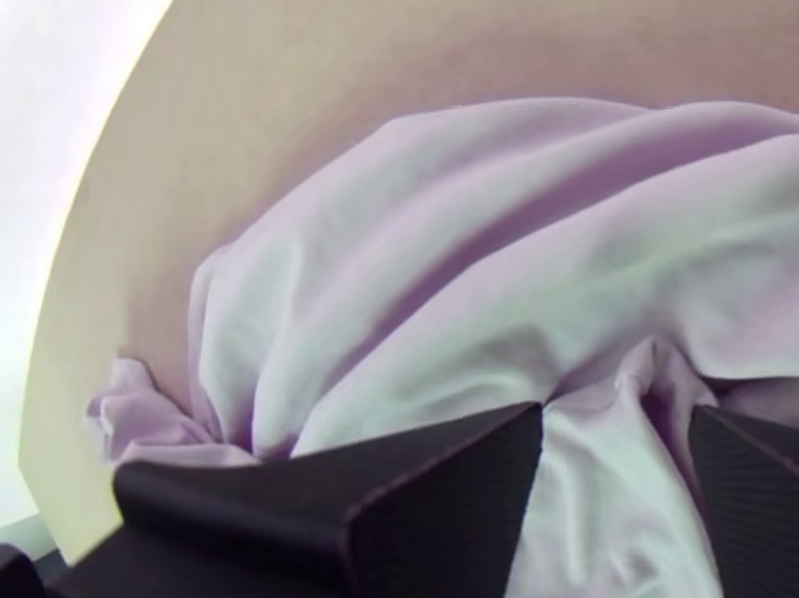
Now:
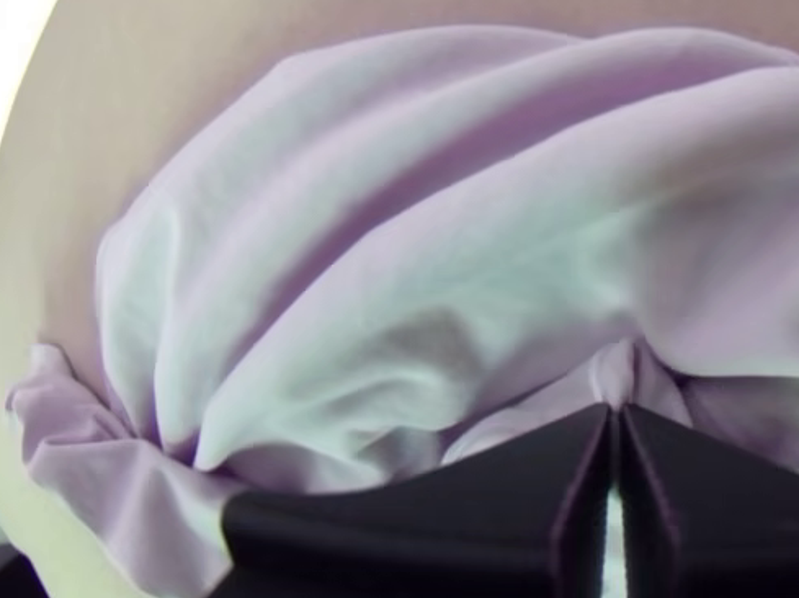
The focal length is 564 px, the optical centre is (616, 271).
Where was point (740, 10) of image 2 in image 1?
[772, 81]
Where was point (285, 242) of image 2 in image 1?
[400, 269]
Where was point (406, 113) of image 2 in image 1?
[506, 169]
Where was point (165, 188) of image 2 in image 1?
[285, 221]
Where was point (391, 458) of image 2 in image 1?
hidden
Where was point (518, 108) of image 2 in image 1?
[597, 167]
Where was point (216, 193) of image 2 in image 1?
[335, 227]
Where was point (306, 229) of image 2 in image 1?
[420, 259]
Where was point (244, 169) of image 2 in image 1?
[362, 208]
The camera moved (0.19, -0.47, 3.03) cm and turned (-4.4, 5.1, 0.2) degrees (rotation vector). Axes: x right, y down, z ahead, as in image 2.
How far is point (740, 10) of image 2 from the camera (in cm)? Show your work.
In image 1: (772, 81)
Lens distortion: too large to triangulate
Depth by eye ≈ 12.4 cm
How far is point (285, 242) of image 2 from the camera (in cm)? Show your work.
In image 1: (400, 269)
Lens distortion: too large to triangulate
Depth by eye ≈ 10.9 cm
